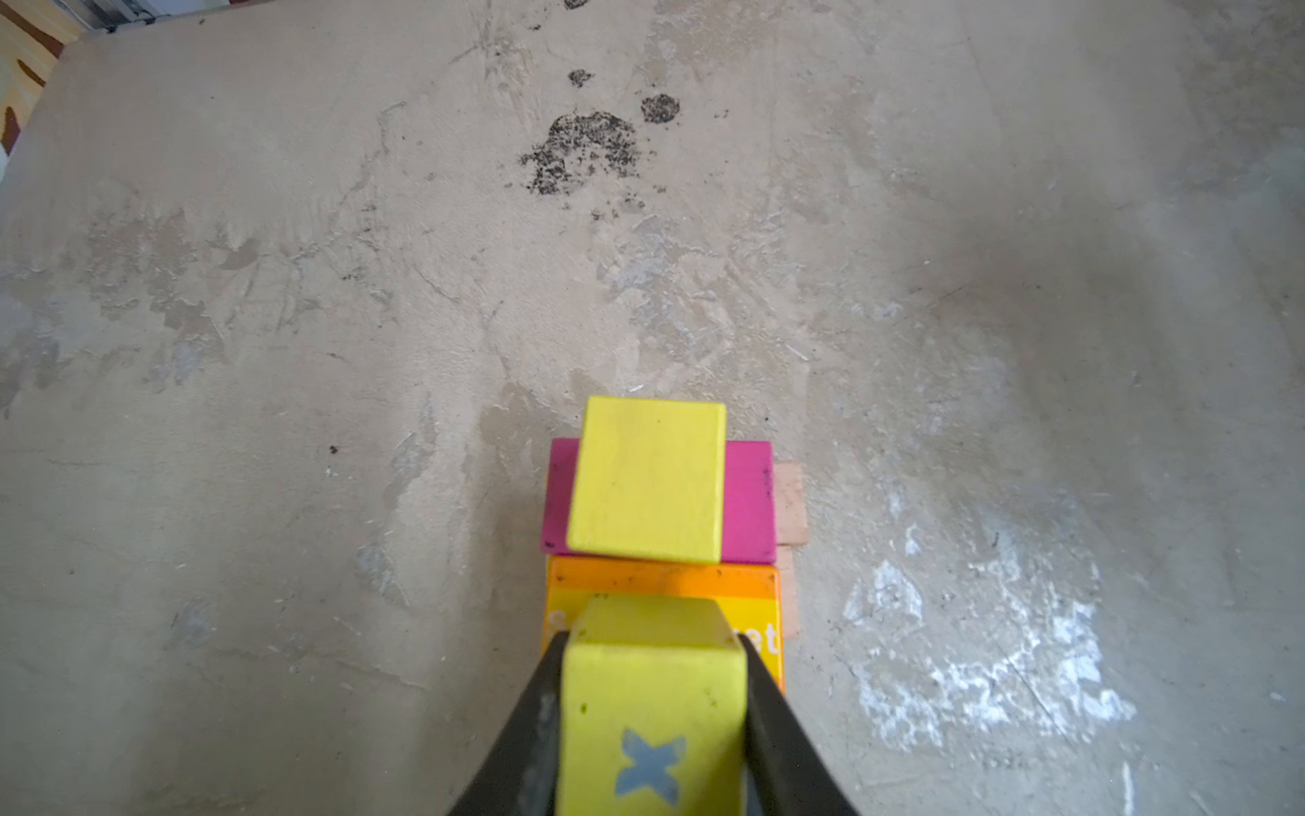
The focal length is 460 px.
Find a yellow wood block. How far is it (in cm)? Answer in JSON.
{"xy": [654, 664], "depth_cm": 7.1}
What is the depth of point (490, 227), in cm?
21.0
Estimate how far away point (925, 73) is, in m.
0.215
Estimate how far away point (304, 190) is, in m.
0.230
